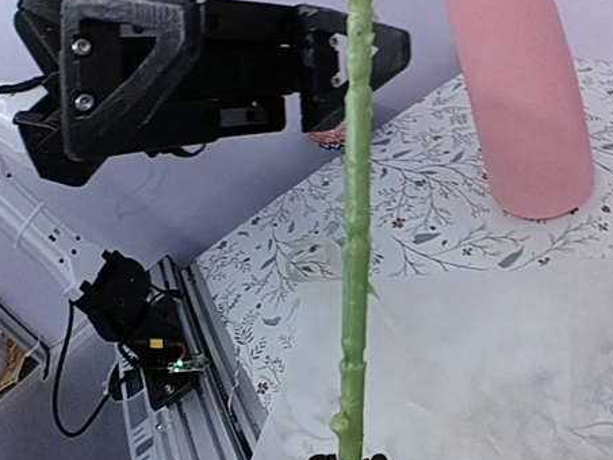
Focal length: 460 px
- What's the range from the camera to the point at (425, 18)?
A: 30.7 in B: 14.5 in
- A
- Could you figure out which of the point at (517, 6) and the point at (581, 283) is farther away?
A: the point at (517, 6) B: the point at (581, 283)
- B
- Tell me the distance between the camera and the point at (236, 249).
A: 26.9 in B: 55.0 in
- A
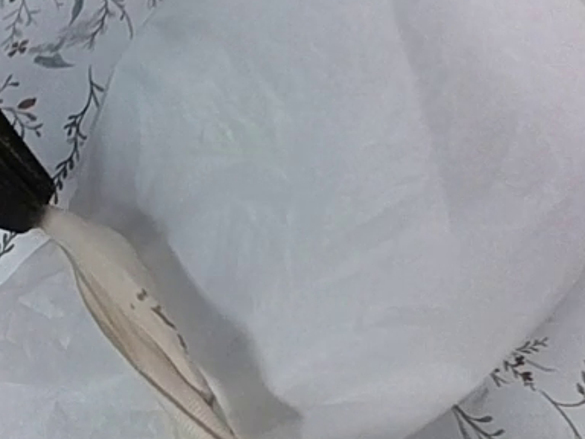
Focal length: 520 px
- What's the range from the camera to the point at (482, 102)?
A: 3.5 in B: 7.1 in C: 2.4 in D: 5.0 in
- D
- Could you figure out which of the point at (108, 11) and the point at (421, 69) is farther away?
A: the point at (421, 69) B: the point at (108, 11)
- B
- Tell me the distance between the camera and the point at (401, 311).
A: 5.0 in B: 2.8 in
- A
